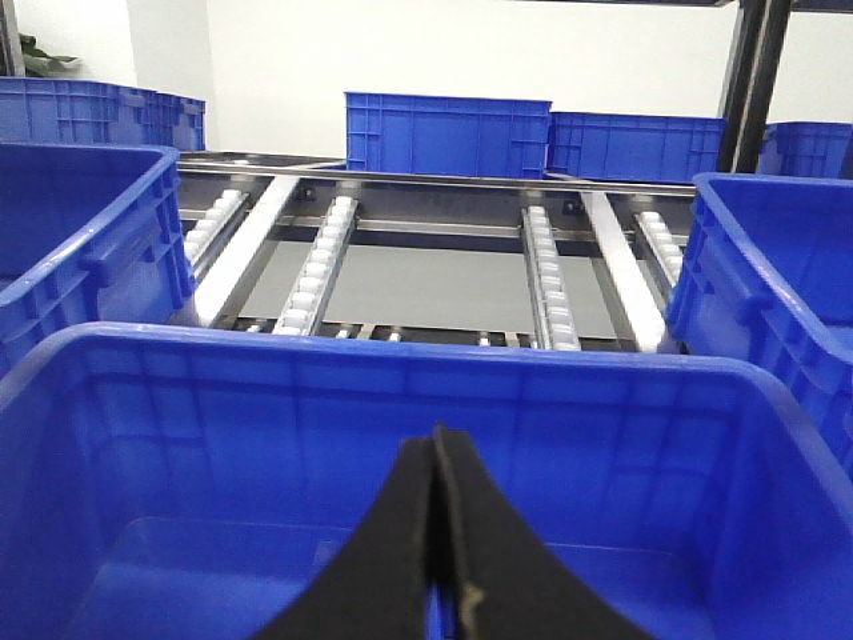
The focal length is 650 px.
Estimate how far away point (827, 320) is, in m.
0.712
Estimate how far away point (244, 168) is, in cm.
103.0
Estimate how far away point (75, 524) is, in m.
0.407
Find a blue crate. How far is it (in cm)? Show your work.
Position in the image: (397, 134)
Edge pixels: (346, 131), (546, 140)
Apparent size = √((546 − 346)² + (140 − 131)²) = 200 px
Real size ≈ 40.3 cm
Depth = focal length × real size ÷ apparent size = 650 × 40.3 ÷ 200 = 131.0 cm
